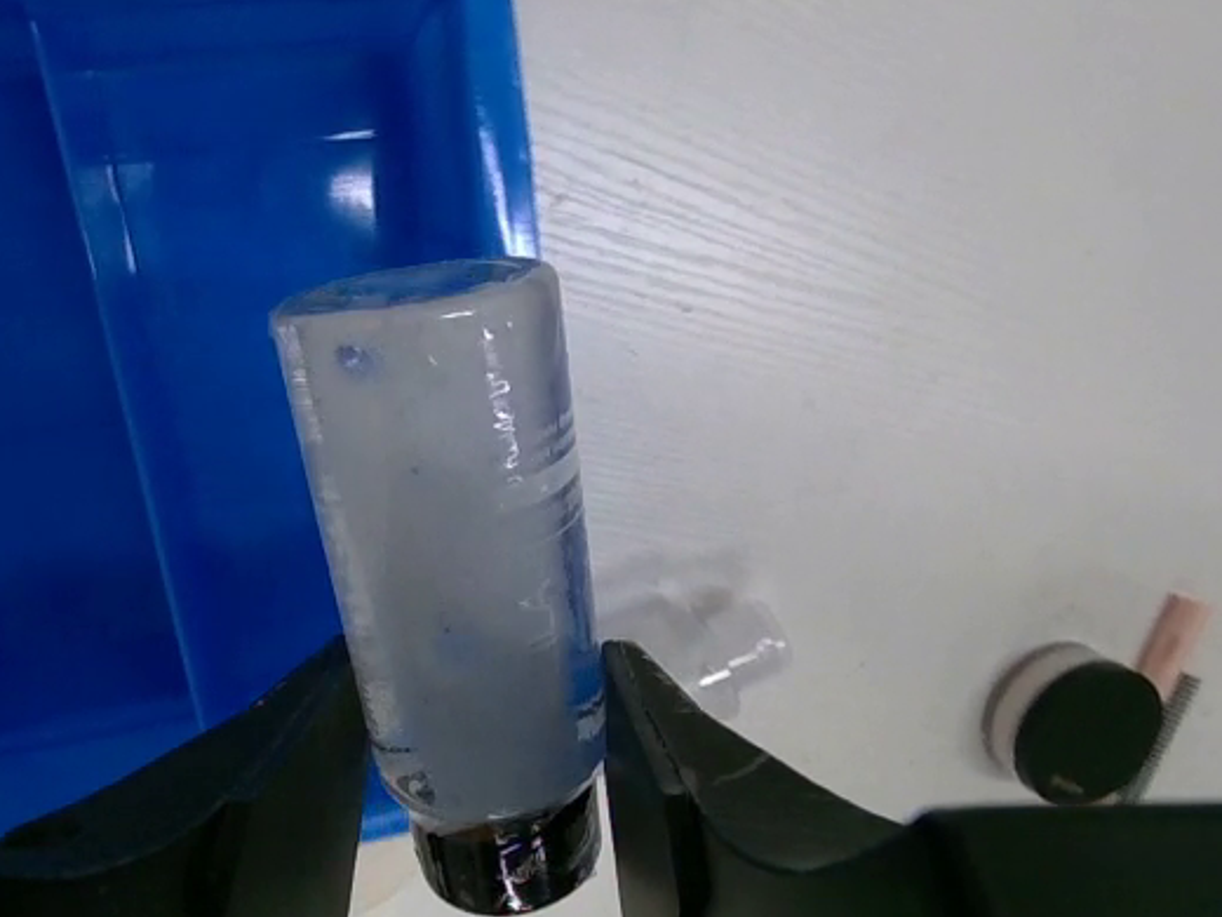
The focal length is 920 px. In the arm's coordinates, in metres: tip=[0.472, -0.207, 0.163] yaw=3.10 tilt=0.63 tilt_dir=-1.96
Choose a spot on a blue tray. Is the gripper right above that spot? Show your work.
Blue tray: pixel (50, 193)
Where the gripper would land: (483, 654)
Error right in the image ≈ -0.084 m
Error up in the image ≈ 0.081 m
Image right, in the arm's axes = (cos(yaw), sin(yaw)) = (cos(3.10), sin(3.10)) = (-0.999, 0.042)
Image up, in the arm's axes = (-sin(yaw), cos(yaw)) = (-0.042, -0.999)
Move = error right × image right + error up × image up = -0.084 × (-0.999, 0.042) + 0.081 × (-0.042, -0.999) = (0.081, -0.084) m
New position = tip + move = (0.472, -0.207) + (0.081, -0.084) = (0.553, -0.291) m
Distance to move = √(0.081² + (-0.084)²) = 0.117 m
Lined up (within 0.02 m)? 0.117 ≥ 0.02, so no
